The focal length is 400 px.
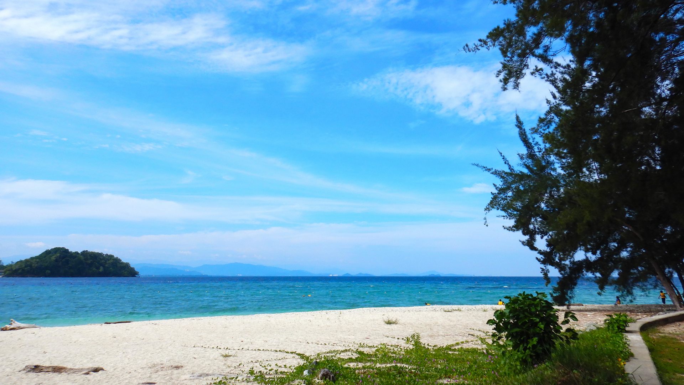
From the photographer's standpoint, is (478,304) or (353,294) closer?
(478,304)

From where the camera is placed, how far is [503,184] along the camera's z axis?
20.7 metres

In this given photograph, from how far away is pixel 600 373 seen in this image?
5.13 meters

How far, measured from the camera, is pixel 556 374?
5.03 m

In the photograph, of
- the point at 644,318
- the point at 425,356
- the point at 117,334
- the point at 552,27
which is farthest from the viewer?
the point at 117,334

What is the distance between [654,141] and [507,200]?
513 inches

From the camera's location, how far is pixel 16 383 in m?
8.10

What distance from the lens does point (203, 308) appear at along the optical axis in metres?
34.2

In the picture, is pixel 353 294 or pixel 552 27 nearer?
pixel 552 27

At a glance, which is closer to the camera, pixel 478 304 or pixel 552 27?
pixel 552 27

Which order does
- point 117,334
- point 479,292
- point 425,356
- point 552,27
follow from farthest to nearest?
point 479,292 > point 117,334 > point 425,356 > point 552,27

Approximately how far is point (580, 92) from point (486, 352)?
6.20 metres

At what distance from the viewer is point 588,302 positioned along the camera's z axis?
41.7 m

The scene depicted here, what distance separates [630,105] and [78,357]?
14.4 metres

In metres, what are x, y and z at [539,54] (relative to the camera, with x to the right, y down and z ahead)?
(3.71, -2.61, 7.50)

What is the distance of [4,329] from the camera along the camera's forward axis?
18219mm

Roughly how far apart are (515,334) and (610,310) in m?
20.7

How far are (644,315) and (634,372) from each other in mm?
15162

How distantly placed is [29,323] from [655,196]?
31484mm

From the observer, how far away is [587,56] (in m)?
7.48

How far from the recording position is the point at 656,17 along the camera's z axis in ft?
20.9

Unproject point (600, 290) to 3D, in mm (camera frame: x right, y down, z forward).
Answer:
(13863, 5257, 21312)

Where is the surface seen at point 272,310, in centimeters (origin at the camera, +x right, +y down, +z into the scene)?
(-586, 994, 3350)
